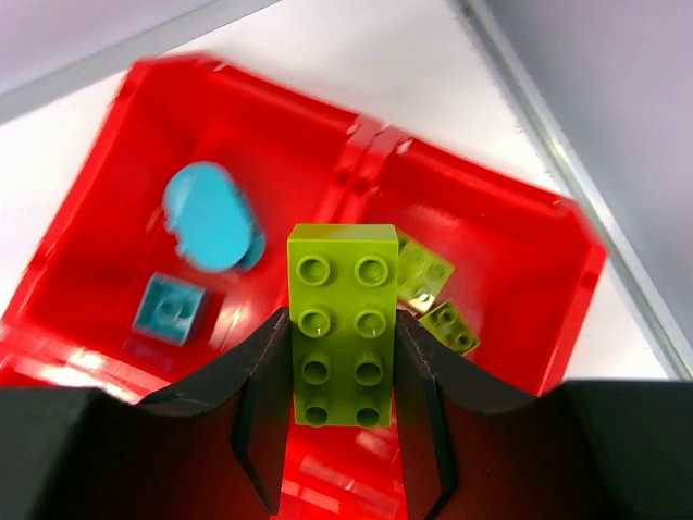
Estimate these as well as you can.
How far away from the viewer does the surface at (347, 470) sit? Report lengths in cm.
17.9
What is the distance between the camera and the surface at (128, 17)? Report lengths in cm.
29.3
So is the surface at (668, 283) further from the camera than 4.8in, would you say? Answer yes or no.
Yes
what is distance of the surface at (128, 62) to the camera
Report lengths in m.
0.297
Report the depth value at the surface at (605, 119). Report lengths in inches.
11.0
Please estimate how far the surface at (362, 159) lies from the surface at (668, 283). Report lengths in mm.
233
